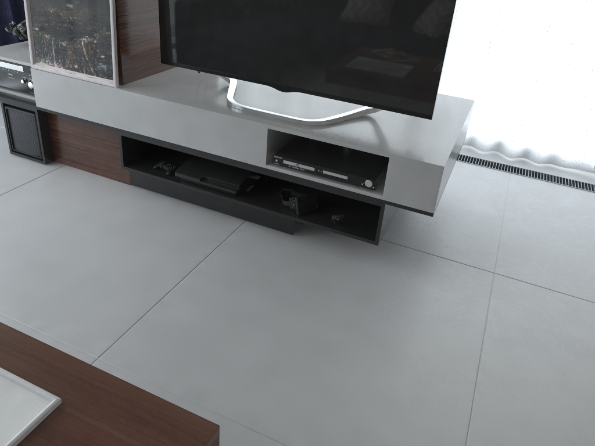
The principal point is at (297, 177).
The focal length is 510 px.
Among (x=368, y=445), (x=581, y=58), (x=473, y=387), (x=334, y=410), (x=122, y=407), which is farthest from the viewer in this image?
(x=581, y=58)

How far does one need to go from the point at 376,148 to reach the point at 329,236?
1.79 feet

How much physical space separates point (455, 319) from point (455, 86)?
1.73 m

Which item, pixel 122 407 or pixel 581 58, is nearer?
pixel 122 407

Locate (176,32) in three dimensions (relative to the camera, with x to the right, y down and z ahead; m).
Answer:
(-0.52, -0.63, 2.23)

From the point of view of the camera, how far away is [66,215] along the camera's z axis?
222 centimetres

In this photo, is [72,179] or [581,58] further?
[581,58]

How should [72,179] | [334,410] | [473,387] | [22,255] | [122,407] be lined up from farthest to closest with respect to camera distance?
[72,179]
[22,255]
[473,387]
[334,410]
[122,407]

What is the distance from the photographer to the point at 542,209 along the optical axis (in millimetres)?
2607

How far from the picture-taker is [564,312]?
1896 millimetres

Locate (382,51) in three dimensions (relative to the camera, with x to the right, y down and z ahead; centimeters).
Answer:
(31, -46, 190)

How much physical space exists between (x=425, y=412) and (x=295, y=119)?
3.67 feet

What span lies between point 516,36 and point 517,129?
0.55 metres

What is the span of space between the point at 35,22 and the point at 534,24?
2571 millimetres

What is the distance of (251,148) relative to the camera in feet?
6.75

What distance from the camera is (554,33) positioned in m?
2.80

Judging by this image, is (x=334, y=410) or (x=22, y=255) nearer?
(x=334, y=410)

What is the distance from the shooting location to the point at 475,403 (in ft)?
4.92

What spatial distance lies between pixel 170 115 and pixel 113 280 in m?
0.71

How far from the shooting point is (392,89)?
6.36 feet

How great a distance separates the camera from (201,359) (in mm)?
1566

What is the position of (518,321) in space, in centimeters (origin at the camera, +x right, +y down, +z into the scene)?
(79, 52, 183)

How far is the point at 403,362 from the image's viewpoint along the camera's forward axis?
5.32 feet
